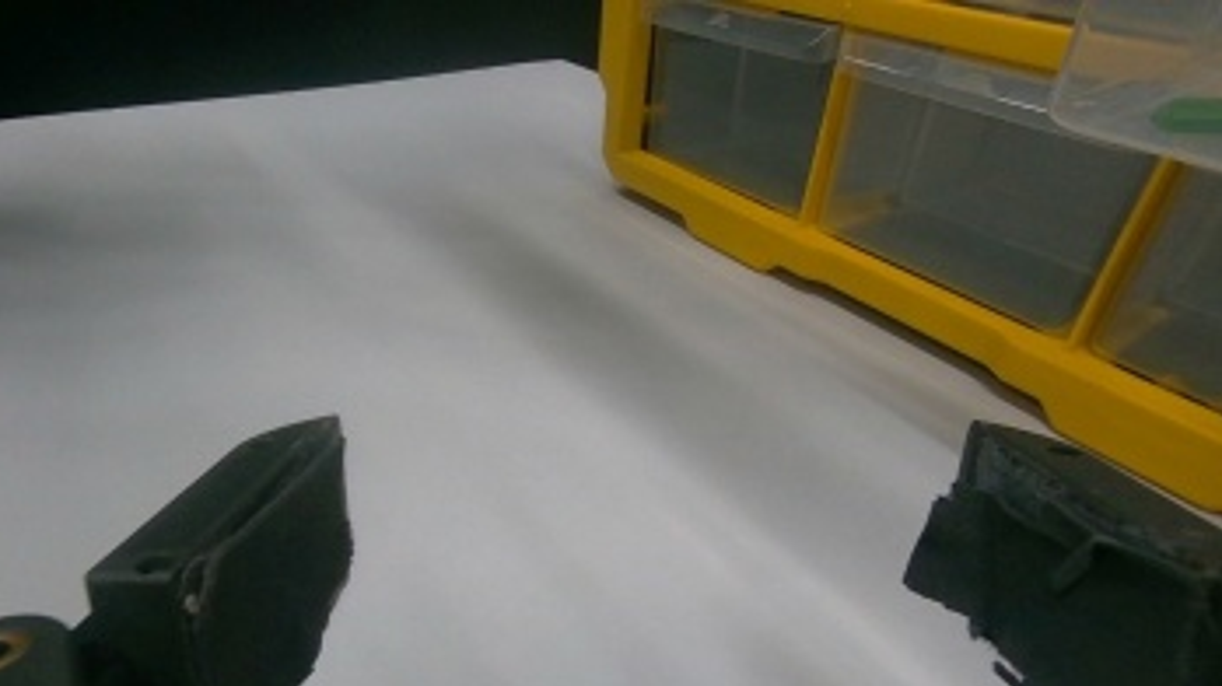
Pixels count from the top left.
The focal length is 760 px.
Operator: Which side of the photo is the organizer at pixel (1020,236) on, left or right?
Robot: right
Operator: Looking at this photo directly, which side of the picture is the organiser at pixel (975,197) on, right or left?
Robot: right
